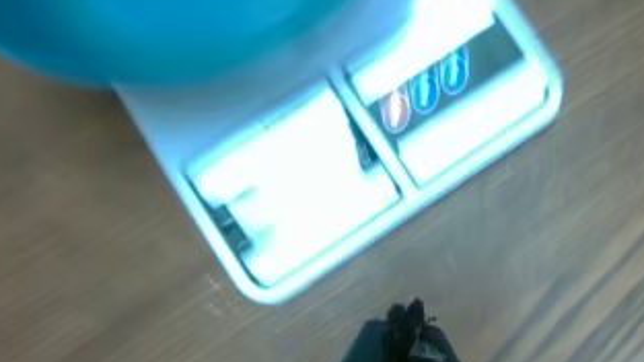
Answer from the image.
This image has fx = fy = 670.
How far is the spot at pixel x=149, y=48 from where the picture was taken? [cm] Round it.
approximately 26cm
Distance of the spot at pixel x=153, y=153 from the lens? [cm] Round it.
approximately 30cm
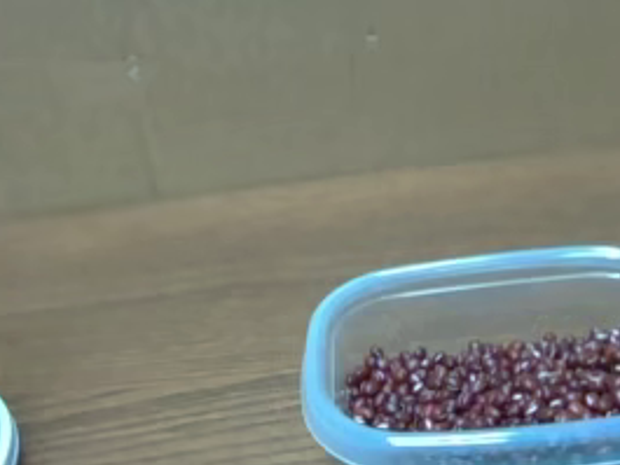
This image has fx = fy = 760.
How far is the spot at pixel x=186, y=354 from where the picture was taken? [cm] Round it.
approximately 44cm
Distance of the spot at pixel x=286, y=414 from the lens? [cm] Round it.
approximately 38cm
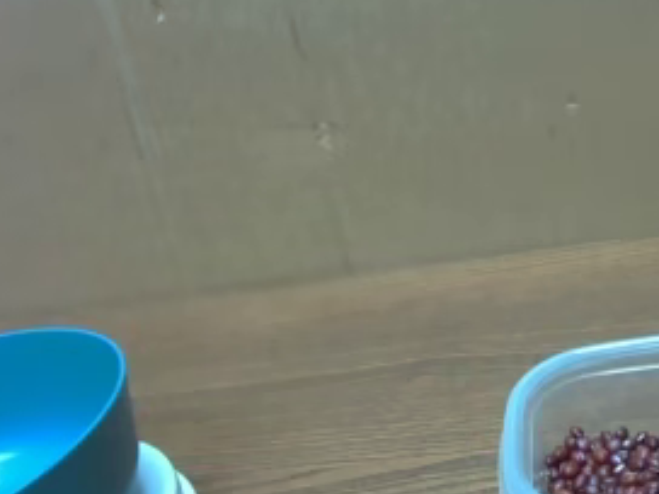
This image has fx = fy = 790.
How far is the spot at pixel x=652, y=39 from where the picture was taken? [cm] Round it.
approximately 54cm
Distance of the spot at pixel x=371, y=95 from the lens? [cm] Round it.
approximately 61cm
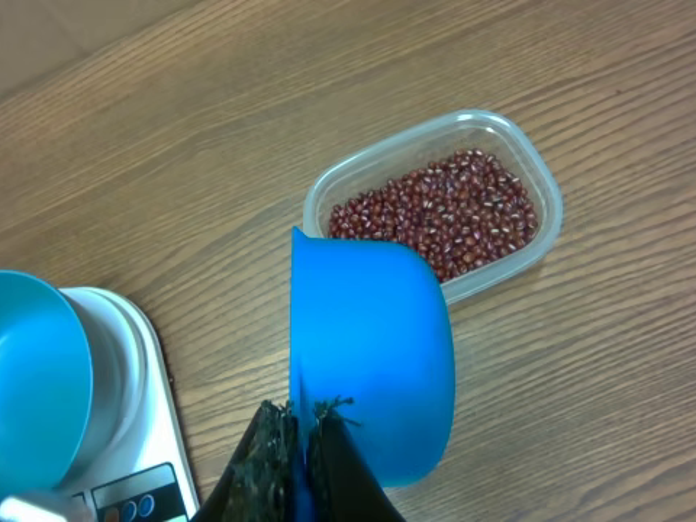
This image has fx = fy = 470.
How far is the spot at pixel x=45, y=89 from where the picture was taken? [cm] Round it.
approximately 47cm
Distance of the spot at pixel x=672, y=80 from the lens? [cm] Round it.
approximately 40cm
